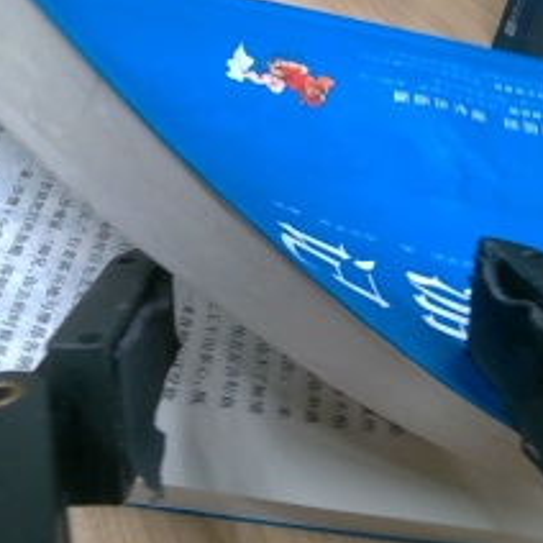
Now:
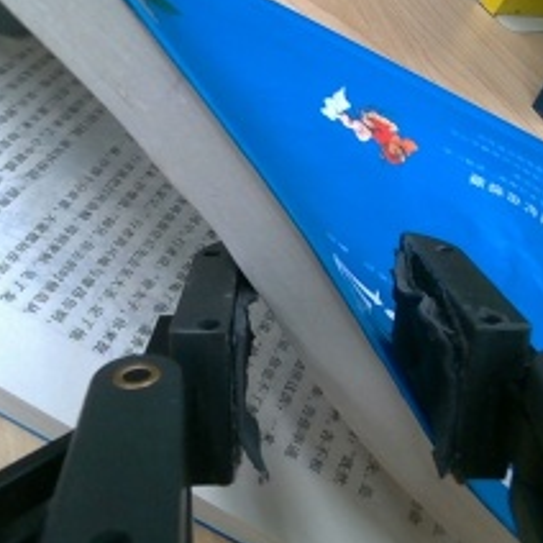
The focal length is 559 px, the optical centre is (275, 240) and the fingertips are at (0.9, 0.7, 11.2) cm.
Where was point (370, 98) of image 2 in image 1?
[272, 47]
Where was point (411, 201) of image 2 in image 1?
[341, 137]
